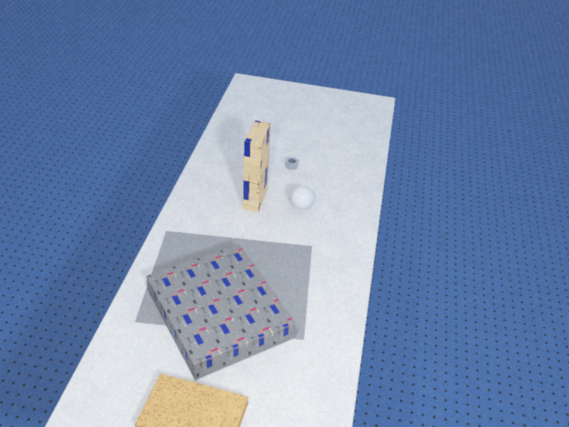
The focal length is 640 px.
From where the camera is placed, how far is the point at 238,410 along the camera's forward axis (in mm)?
1083

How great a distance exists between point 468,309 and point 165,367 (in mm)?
1328

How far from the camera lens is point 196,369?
1127 mm

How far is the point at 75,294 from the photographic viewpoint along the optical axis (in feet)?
7.02

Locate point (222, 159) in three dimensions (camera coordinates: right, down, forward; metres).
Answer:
(-0.162, -0.139, 1.655)

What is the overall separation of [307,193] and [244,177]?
15.3cm

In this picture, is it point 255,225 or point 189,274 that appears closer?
point 189,274

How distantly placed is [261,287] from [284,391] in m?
0.21

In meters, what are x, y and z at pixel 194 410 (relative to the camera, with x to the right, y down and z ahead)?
(-0.152, 0.333, 1.078)

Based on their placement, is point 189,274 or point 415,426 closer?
point 189,274

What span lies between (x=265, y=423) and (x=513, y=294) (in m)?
1.44

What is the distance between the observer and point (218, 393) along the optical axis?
1105 millimetres

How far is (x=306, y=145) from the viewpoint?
1724 millimetres

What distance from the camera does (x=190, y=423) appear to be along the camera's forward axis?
1.06 meters

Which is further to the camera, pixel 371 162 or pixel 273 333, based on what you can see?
pixel 371 162

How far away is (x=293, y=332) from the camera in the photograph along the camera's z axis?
1.21 meters

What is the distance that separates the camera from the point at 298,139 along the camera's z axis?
174.3 cm
